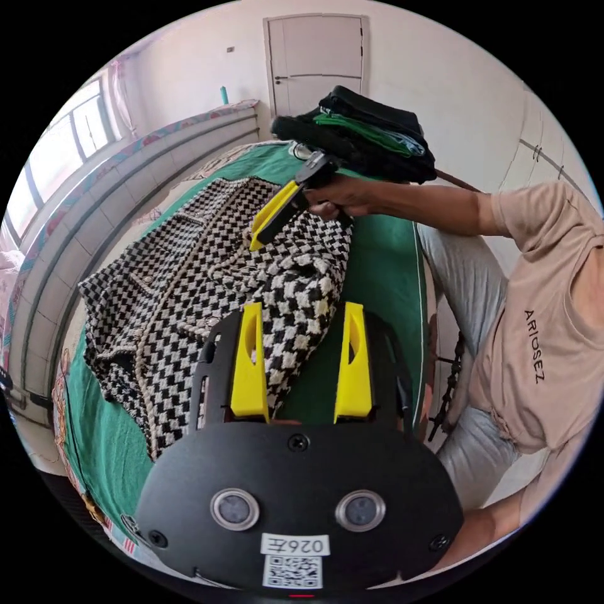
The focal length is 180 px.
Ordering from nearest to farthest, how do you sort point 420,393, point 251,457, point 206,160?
point 251,457
point 420,393
point 206,160

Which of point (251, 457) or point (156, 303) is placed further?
point (156, 303)

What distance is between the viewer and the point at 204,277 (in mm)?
356

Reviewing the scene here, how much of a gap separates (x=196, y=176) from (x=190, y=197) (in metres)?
0.359

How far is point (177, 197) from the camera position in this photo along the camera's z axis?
61.5cm

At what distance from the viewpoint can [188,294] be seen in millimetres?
329

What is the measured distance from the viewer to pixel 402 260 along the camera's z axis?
0.383m

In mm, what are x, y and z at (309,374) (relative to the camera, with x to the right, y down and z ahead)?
(10, 108, 274)

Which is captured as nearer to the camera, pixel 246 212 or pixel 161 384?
pixel 161 384

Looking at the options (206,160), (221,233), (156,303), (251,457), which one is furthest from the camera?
(206,160)

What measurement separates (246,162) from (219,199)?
430 millimetres

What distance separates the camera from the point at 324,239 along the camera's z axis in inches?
15.76

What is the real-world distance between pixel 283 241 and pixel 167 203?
0.721 metres

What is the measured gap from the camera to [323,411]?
0.245m

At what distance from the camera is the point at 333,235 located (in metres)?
0.400

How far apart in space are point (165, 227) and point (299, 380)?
2.015 ft

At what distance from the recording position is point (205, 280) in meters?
0.351

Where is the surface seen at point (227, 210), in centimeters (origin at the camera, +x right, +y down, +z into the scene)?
(-22.1, -28.0, 44.1)

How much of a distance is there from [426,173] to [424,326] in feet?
2.193

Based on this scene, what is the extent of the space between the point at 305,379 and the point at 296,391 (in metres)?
0.025

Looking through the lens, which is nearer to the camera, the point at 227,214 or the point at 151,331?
the point at 151,331

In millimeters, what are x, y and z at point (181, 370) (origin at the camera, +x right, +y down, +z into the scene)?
(-221, 114, 263)

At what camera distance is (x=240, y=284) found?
1.059 feet
